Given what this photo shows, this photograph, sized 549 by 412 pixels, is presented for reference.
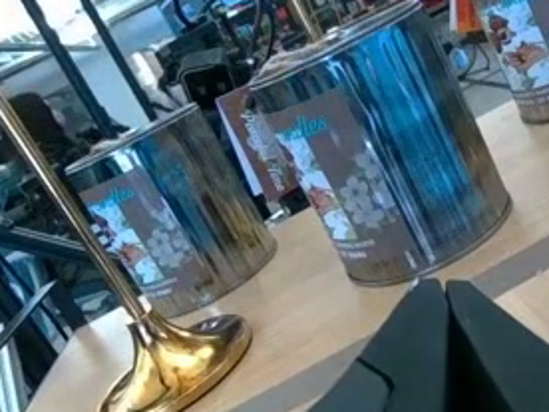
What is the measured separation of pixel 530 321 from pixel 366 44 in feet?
0.960

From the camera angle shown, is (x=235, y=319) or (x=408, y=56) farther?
(x=235, y=319)

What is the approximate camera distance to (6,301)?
781 millimetres

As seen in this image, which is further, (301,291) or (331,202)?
(301,291)

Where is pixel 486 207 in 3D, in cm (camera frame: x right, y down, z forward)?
(7.8, 0.1, 22.9)

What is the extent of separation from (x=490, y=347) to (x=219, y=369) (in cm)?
17.1

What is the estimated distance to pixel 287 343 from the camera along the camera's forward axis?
235 millimetres

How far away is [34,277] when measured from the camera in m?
0.821

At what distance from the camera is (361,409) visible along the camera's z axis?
0.063 meters

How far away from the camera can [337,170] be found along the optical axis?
22.7 centimetres

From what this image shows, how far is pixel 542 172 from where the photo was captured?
0.256 metres

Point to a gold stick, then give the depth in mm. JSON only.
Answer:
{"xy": [28, 144], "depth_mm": 246}

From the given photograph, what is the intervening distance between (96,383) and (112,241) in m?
0.064

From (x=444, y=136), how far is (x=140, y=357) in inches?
5.51

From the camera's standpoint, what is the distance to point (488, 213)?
22.9 cm

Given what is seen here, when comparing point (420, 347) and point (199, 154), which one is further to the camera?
point (199, 154)

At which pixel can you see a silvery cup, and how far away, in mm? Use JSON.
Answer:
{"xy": [390, 144], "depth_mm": 218}

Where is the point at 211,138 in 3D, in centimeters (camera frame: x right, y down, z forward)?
(-3.0, -3.4, 33.6)

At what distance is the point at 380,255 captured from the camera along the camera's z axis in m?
0.234
